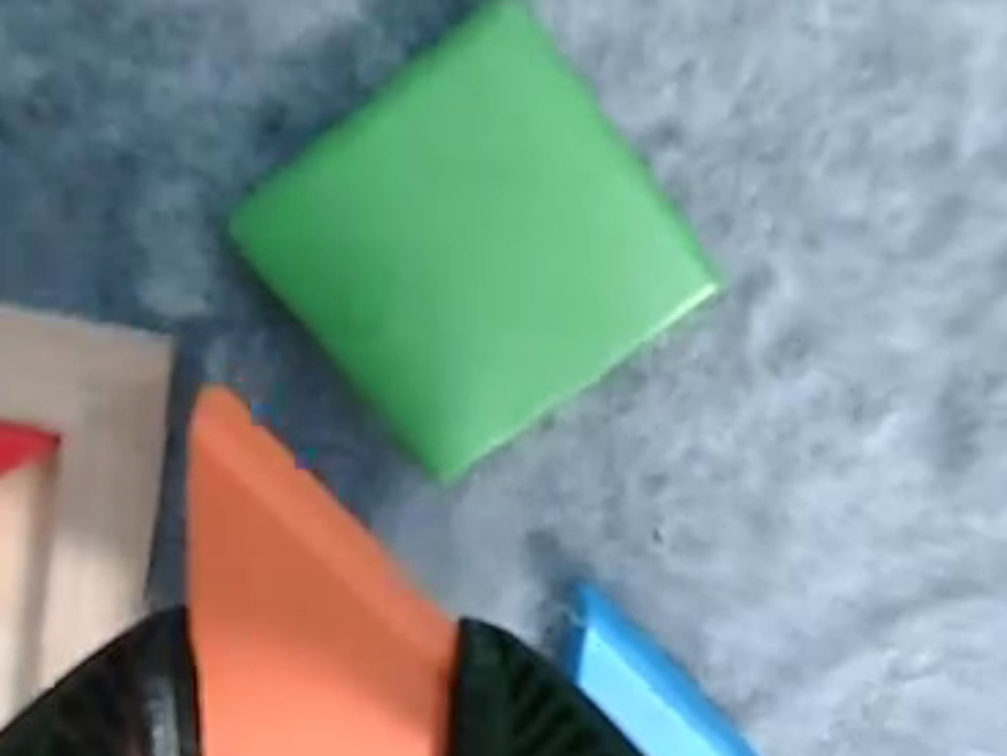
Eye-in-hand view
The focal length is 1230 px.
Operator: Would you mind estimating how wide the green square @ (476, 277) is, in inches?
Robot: 1.4 inches
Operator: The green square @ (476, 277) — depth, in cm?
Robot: 12.0 centimeters
